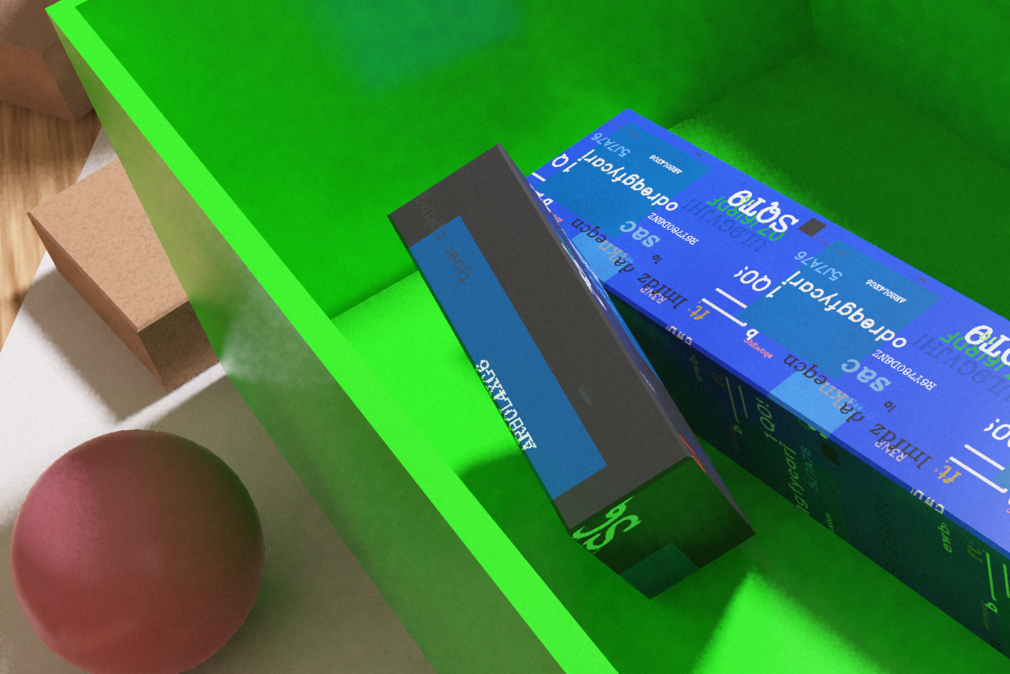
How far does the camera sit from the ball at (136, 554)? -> ~0.404m.
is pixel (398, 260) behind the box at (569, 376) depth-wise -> Yes.
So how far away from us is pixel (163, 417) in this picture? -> ~0.509m.
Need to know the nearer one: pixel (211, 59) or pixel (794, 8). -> Pixel (211, 59).
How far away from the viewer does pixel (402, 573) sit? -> ~0.379m.
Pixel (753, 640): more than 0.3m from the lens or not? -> Yes.
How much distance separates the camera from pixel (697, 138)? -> ~0.532m.
